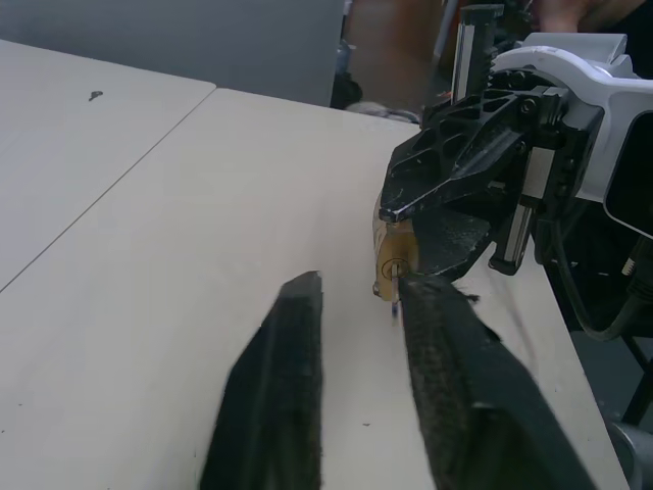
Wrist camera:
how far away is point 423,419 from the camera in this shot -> 0.07 metres.
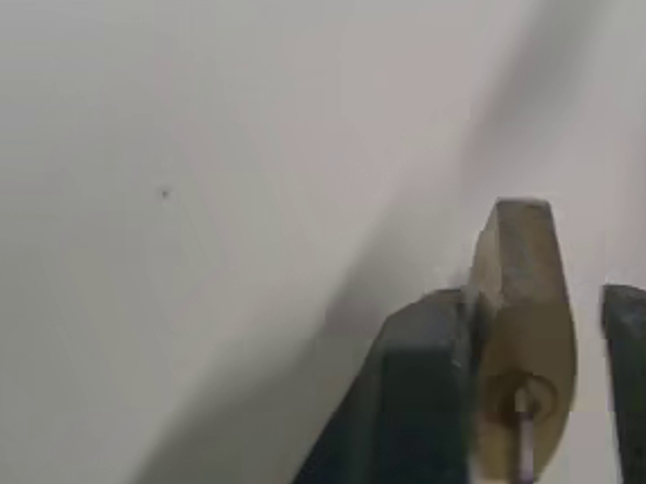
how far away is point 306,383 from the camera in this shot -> 0.12 metres.
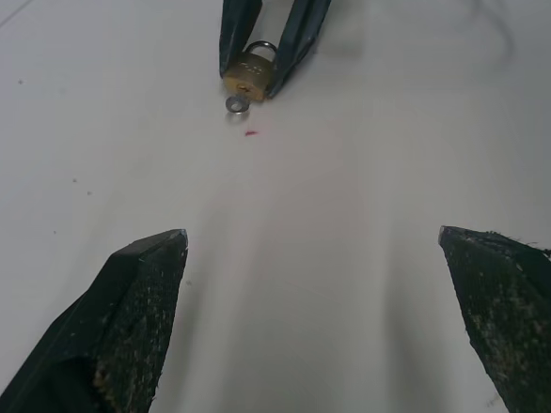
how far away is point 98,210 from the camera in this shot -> 0.18 metres.
